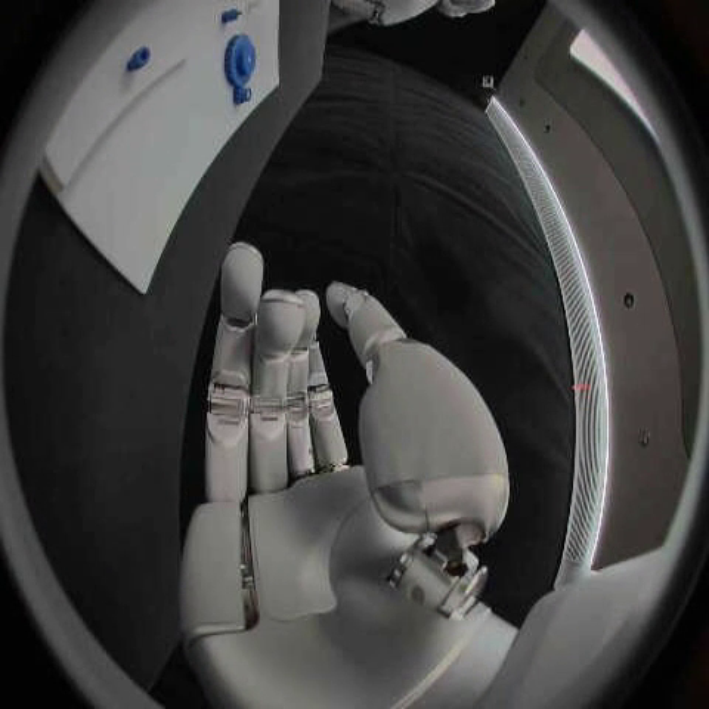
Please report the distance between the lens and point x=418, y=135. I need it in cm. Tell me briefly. The camera is separated from point x=418, y=135 by 89.0 cm.
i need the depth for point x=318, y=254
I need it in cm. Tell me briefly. Point x=318, y=254 sits 63.6 cm from the camera.
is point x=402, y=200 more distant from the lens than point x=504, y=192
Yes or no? No.
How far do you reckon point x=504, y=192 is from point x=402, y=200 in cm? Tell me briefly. A straight line from point x=504, y=192 to point x=402, y=200 would be 93.9 cm long.
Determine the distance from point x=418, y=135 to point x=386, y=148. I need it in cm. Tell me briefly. distance from point x=418, y=135 to point x=386, y=148 is roughly 33.1 cm
